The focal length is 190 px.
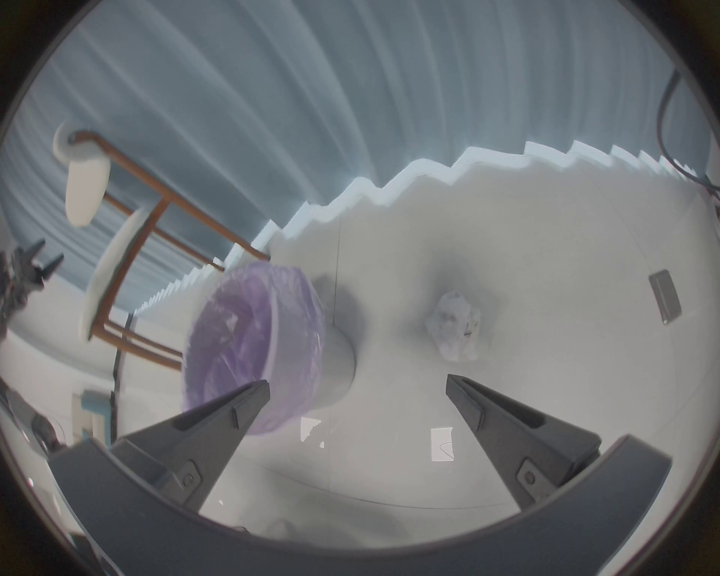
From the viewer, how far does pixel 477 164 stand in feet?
1.584

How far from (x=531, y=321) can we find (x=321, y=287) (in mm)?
477

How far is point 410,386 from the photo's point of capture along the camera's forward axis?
320 mm

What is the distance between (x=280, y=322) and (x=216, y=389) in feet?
0.632

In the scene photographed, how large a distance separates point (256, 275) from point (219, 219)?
592 mm

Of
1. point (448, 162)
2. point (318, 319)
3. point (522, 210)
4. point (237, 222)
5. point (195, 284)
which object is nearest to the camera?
point (318, 319)

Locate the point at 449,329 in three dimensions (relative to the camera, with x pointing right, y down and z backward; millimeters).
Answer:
(143, 64, -286)

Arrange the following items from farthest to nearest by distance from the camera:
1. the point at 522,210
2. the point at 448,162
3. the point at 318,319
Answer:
the point at 448,162 > the point at 522,210 > the point at 318,319

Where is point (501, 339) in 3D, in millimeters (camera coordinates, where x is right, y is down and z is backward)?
(250, 91, -289)

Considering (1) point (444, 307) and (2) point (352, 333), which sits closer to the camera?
(1) point (444, 307)

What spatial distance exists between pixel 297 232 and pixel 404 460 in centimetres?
72.2

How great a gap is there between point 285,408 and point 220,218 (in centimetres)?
73.7

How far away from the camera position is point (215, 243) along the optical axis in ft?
2.366

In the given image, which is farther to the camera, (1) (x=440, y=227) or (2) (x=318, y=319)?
(1) (x=440, y=227)

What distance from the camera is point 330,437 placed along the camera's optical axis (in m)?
0.328

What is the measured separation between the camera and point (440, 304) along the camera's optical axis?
12.46 inches

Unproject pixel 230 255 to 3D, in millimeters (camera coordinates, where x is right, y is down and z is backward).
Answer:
(-605, -152, -808)

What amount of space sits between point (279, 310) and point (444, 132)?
0.561 m

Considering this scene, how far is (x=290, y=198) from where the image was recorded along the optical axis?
632mm

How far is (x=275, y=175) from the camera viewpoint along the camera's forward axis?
550 mm

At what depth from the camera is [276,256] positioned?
67.3 centimetres

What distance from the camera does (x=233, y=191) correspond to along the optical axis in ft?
1.923
